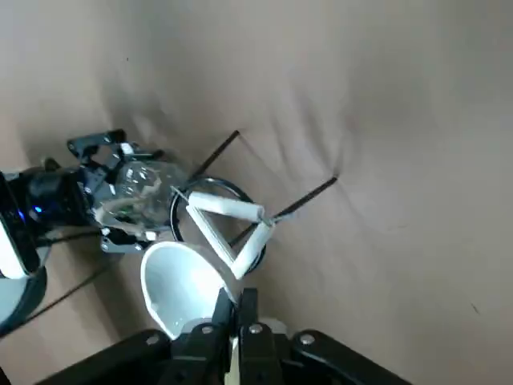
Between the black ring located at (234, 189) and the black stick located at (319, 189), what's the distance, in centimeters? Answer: About 8.8 centimeters.
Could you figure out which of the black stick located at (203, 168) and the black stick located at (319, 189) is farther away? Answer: The farther one is the black stick located at (203, 168).
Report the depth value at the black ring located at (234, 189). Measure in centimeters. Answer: Close to 33.0 centimeters.
